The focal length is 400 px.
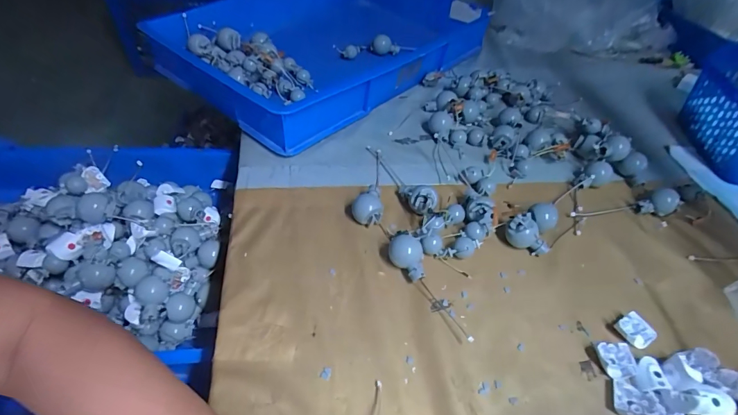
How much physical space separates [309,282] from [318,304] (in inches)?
1.12

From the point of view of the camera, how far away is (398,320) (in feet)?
1.331

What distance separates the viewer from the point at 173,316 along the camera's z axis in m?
0.500

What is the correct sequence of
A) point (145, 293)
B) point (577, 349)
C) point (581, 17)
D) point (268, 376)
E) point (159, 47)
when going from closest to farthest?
point (268, 376) < point (577, 349) < point (145, 293) < point (159, 47) < point (581, 17)

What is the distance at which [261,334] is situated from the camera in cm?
38.8

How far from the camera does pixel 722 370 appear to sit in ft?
1.291

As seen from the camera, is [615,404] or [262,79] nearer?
[615,404]

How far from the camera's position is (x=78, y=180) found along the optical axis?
559mm

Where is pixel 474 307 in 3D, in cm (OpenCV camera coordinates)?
(11.1, 10.6, 42.6)

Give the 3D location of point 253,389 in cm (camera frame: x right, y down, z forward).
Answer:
(-10.0, 15.8, 34.9)

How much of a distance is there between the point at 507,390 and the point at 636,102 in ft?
2.565

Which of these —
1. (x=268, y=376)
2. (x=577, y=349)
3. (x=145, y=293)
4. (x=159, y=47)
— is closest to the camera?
(x=268, y=376)

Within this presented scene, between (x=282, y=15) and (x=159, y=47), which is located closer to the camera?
(x=159, y=47)

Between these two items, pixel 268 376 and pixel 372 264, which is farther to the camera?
pixel 372 264

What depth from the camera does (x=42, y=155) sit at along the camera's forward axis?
711 millimetres

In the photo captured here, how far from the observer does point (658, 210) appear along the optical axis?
55.6cm

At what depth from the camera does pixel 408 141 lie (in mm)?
632

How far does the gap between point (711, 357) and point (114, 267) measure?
2.150ft

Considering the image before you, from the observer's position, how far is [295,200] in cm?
52.6

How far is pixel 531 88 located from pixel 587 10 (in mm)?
446

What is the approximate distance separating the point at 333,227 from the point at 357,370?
0.182 meters

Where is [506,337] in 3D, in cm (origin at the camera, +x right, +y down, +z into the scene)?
(13.8, 13.0, 40.3)

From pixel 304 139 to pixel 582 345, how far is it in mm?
431
